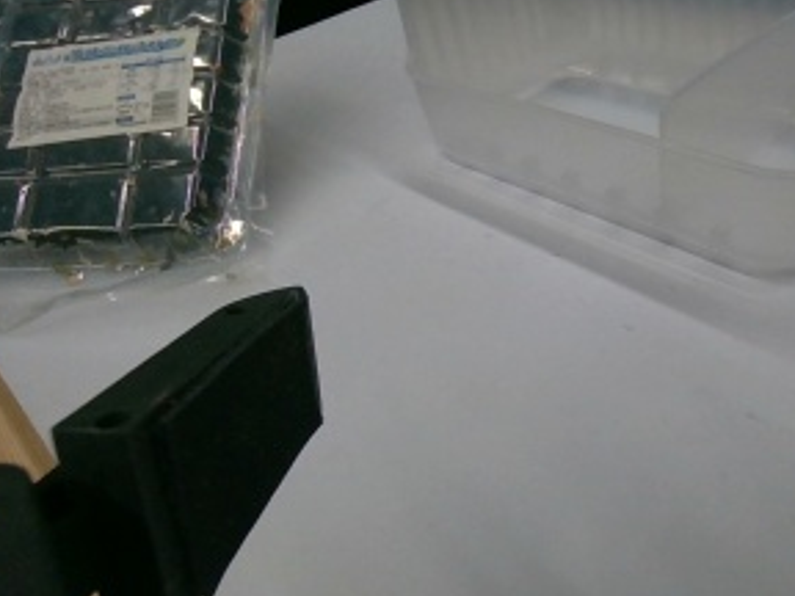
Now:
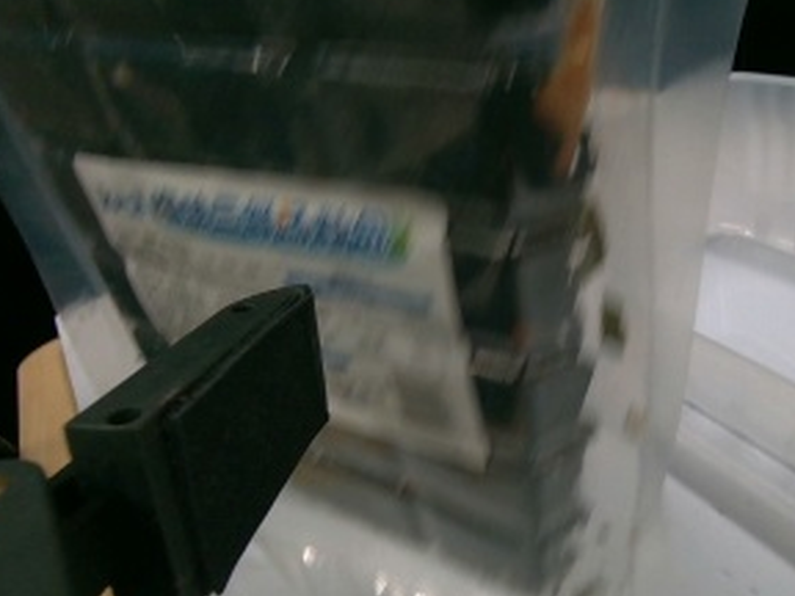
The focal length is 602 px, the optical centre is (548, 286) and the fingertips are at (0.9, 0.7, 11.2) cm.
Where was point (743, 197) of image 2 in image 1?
[587, 47]
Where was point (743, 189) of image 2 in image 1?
[587, 40]
